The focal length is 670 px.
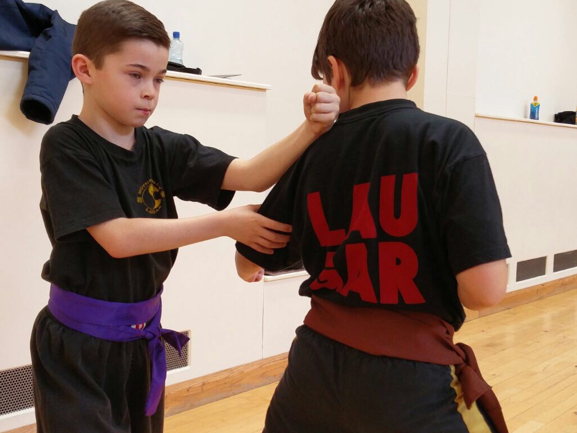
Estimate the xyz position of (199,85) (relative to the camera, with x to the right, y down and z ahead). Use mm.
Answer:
(-318, -468, 2427)

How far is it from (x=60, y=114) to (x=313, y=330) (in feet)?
4.54

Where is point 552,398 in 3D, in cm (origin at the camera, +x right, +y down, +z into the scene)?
(108, 75, 268)

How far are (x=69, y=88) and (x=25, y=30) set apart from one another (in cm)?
20

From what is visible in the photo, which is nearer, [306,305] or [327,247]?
[327,247]

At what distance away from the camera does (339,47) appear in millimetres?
1029

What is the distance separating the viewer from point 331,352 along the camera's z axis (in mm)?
994

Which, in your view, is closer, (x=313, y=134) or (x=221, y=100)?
(x=313, y=134)

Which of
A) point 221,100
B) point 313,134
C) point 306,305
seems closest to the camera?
point 313,134

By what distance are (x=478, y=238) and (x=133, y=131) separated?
2.24ft

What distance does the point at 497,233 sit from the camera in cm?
85

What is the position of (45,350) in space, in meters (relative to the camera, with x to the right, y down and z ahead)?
(-0.43, 0.24, 1.20)

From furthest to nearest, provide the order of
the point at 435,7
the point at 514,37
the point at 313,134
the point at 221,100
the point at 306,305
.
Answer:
the point at 514,37 > the point at 435,7 > the point at 306,305 > the point at 221,100 > the point at 313,134

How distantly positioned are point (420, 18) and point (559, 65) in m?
2.32

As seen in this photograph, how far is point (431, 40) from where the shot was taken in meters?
3.49

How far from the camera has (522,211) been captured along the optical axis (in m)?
4.41

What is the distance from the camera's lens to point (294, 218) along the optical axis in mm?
1070

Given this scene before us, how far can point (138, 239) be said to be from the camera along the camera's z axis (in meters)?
1.10

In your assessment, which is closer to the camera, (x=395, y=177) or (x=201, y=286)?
(x=395, y=177)

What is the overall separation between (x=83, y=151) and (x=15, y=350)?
3.82 feet

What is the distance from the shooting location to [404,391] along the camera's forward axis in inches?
35.8

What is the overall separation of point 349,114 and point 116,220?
0.41m

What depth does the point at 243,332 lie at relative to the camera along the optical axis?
8.88 feet
